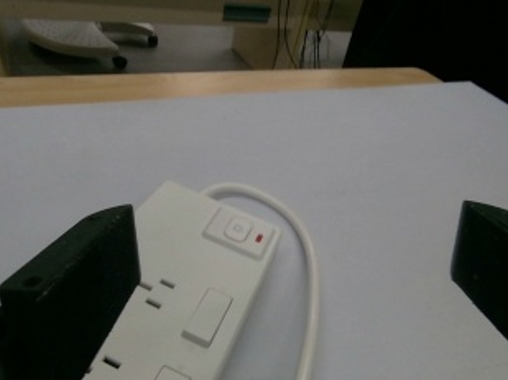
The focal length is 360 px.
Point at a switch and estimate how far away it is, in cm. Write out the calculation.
Location: (207, 316)
Opposite edges: (194, 342), (220, 291)
Apparent span = sqrt((220 - 194)^2 + (342 - 291)^2) = 57 px
Physical span ≈ 2.9 cm
Distance = focal length * physical span / apparent span = 360 * 2.9 / 57 = 18.3 cm
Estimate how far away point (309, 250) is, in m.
0.24
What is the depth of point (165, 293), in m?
0.18
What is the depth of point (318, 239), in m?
0.26
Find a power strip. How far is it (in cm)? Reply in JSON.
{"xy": [207, 245], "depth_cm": 20.4}
